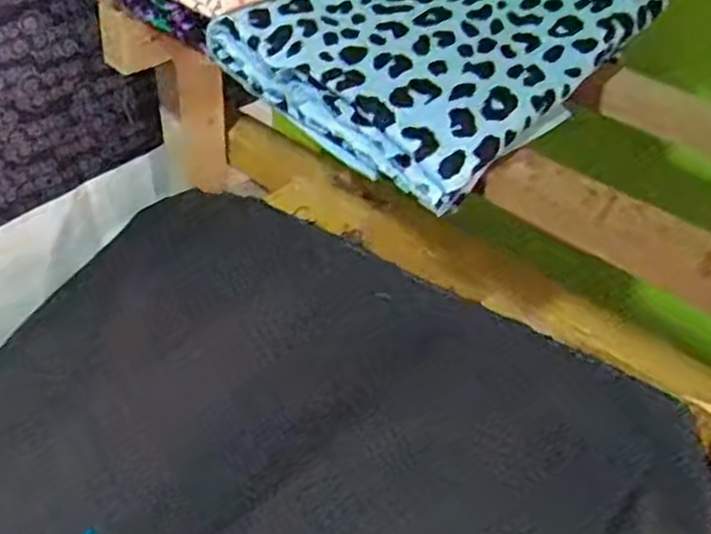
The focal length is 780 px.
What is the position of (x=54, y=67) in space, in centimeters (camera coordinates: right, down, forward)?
(-29.3, -19.5, 72.3)

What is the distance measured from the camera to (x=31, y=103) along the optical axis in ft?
2.365

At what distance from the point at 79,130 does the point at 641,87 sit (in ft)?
1.763

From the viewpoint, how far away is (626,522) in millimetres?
554

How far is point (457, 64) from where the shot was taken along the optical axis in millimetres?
499

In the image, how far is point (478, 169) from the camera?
0.452 m

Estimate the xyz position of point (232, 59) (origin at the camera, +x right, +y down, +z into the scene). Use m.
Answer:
(-0.080, -0.135, 0.494)

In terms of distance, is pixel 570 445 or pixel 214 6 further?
pixel 570 445

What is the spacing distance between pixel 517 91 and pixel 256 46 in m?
0.165

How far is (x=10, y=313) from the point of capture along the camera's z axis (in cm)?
80.2

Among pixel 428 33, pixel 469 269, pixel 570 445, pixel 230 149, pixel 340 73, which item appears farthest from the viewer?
pixel 230 149

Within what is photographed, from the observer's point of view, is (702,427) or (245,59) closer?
(245,59)

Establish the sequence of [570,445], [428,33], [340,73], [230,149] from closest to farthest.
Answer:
[340,73] < [428,33] < [570,445] < [230,149]

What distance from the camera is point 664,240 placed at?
16.72 inches

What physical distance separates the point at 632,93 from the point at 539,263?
0.601 ft

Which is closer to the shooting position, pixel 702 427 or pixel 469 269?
pixel 702 427

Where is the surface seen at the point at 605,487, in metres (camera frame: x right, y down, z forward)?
(0.168, 0.148, 0.563)

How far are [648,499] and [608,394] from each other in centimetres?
7.2

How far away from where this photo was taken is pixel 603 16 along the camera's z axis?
0.556 meters

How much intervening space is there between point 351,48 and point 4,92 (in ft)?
1.253

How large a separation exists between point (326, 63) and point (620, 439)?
333 millimetres

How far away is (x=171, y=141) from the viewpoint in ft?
2.639

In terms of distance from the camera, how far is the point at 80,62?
74.0 cm
